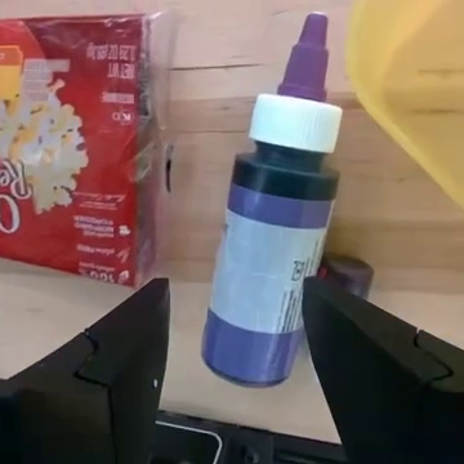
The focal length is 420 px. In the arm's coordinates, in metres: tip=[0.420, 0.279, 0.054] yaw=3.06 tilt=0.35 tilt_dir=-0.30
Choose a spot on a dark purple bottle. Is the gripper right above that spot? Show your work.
Dark purple bottle: pixel (268, 263)
Going straight down, the gripper lands at: (268, 270)
Error right in the picture ≈ 0.001 m
Error up in the picture ≈ 0.002 m
Picture right, in the arm's axes = (cos(yaw), sin(yaw)) = (cos(3.06), sin(3.06)) = (-0.997, 0.082)
Picture up, in the arm's axes = (-sin(yaw), cos(yaw)) = (-0.082, -0.997)
Move = error right × picture right + error up × picture up = 0.001 × (-0.997, 0.082) + 0.002 × (-0.082, -0.997) = (-0.001, -0.002) m
Target = tip + move = (0.420, 0.279) + (-0.001, -0.002) = (0.419, 0.277) m
Length of the move = √((-0.001)² + (-0.002)²) = 0.002 m
Lined up (within 0.02 m)? 0.002 < 0.02, so yes
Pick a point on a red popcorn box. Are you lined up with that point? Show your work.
Red popcorn box: pixel (3, 145)
Going straight down, the gripper lands at: (268, 270)
Error right in the picture ≈ -0.110 m
Error up in the picture ≈ 0.035 m
Picture right, in the arm's axes = (cos(yaw), sin(yaw)) = (cos(3.06), sin(3.06)) = (-0.997, 0.082)
Picture up, in the arm's axes = (-sin(yaw), cos(yaw)) = (-0.082, -0.997)
Move = error right × picture right + error up × picture up = -0.110 × (-0.997, 0.082) + 0.035 × (-0.082, -0.997) = (0.107, -0.044) m
Target = tip + move = (0.420, 0.279) + (0.107, -0.044) = (0.527, 0.235) m
Length of the move = √(0.107² + (-0.044)²) = 0.116 m
Lined up (within 0.02 m)? 0.116 ≥ 0.02, so no
